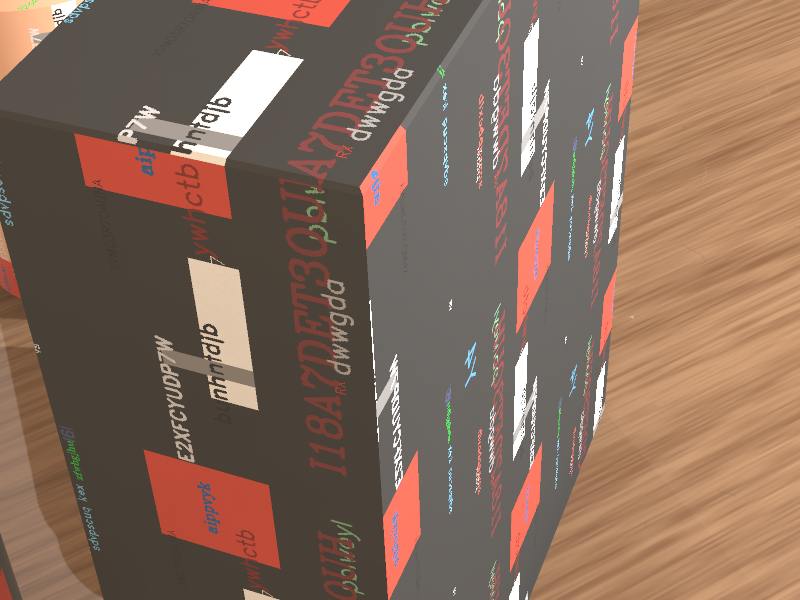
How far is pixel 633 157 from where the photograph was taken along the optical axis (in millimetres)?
547

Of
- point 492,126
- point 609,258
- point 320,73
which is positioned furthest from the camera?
point 609,258

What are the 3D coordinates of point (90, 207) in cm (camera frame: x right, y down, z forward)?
(-4.7, -1.4, 22.3)

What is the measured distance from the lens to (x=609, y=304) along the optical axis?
41.7 centimetres

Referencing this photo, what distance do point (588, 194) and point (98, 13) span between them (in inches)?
5.86

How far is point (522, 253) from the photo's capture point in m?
0.300

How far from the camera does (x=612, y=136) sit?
1.193 feet

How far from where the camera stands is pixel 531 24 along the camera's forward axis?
26.5cm

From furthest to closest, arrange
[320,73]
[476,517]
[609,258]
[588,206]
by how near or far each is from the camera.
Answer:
[609,258]
[588,206]
[476,517]
[320,73]

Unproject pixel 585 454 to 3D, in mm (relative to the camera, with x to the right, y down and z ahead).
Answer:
(55, 46, 437)

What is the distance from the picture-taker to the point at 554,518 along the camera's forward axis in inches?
16.15

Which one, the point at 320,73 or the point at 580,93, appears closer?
the point at 320,73

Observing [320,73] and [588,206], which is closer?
[320,73]

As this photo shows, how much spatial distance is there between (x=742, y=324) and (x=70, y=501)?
21.8 cm

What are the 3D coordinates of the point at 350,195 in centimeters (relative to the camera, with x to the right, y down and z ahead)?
(-0.7, -1.4, 20.2)

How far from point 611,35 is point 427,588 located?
0.433 ft

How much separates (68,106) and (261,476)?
0.236 feet

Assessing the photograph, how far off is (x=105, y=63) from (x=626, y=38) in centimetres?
16.3

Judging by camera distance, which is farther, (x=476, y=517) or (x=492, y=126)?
(x=476, y=517)

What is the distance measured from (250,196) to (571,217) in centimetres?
14.3

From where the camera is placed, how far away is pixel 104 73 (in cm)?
22.4

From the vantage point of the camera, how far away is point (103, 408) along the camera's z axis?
256 millimetres

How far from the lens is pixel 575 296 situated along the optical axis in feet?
1.198
